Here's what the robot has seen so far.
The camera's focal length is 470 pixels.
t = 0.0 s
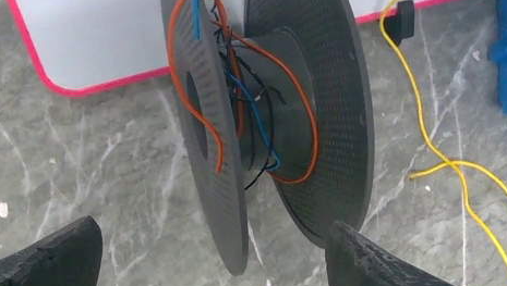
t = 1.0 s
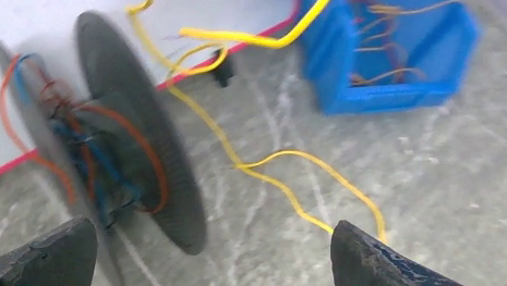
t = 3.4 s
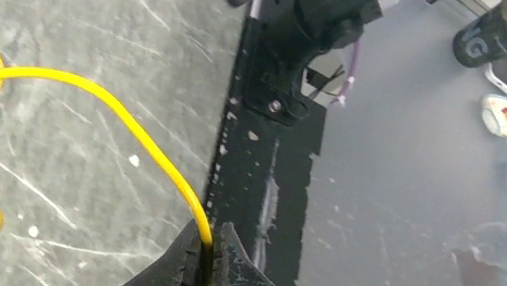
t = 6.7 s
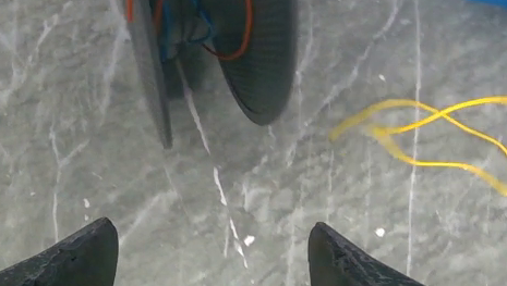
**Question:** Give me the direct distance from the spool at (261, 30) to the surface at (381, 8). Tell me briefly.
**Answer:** My estimate is 203 millimetres.

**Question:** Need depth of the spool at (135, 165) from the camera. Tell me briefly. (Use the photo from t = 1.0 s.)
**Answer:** Depth: 327 millimetres.

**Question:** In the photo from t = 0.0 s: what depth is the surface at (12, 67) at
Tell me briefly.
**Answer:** That's 376 millimetres.

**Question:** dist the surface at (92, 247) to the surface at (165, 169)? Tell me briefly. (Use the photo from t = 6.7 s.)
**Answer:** Close to 248 millimetres.

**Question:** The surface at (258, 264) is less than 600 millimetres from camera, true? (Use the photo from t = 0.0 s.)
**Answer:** Yep.

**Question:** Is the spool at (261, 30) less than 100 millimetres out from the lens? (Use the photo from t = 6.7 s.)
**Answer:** Nope.

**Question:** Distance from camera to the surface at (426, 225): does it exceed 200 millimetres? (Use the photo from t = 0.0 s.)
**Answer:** Yep.

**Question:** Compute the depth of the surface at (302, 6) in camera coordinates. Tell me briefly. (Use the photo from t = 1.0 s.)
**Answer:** Roughly 544 millimetres from the viewpoint.

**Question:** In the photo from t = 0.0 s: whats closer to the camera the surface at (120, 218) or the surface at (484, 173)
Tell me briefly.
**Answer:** The surface at (120, 218) is nearer.

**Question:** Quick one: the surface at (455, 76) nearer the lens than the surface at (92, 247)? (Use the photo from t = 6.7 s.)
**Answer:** Nope.

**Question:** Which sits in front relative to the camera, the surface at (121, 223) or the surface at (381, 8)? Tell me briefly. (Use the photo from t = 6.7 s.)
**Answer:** The surface at (121, 223) is closer to the camera.

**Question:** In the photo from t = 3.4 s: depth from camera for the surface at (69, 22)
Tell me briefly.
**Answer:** 432 millimetres.

